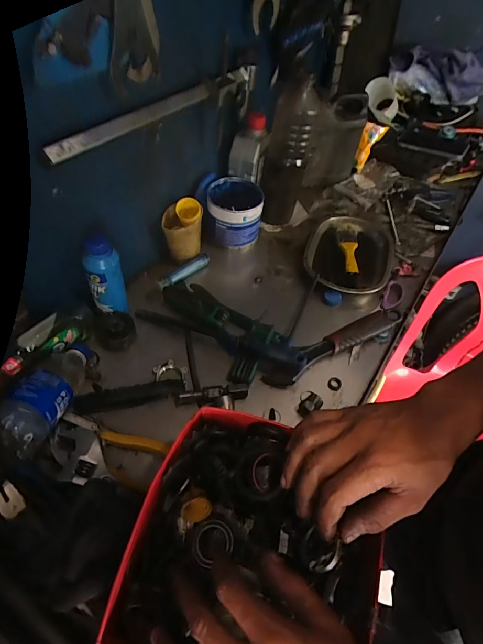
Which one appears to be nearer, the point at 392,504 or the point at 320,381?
the point at 392,504

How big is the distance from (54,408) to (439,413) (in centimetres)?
39.9

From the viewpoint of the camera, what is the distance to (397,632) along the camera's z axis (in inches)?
17.25

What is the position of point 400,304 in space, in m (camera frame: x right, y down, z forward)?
(0.276, -0.031, 0.629)

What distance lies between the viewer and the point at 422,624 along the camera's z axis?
378mm

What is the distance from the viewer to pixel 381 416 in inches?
12.20

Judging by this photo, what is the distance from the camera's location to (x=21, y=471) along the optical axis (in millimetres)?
399

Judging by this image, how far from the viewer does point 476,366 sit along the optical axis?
34.8 centimetres

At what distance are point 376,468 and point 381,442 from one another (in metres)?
0.021

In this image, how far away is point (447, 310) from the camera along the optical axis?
4.100 feet

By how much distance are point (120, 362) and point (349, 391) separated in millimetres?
342

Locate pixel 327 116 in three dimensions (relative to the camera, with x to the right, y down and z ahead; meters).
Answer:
(0.165, -0.397, 0.699)

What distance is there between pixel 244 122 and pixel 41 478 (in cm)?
61.4

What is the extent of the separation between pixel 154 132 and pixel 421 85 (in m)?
0.879

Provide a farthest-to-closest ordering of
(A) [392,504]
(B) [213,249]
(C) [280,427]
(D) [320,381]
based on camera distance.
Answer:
(B) [213,249], (D) [320,381], (C) [280,427], (A) [392,504]

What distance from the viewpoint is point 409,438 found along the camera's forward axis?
0.287 meters

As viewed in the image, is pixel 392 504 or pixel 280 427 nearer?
pixel 392 504

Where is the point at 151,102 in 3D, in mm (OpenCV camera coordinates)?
(-116, -282, 466)

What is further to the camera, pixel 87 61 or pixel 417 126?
pixel 417 126

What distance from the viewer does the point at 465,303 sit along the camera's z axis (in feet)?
4.019

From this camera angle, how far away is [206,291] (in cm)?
63.0

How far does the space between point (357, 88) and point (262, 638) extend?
1.454 m

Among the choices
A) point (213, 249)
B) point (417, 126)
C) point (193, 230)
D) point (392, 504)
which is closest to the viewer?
point (392, 504)
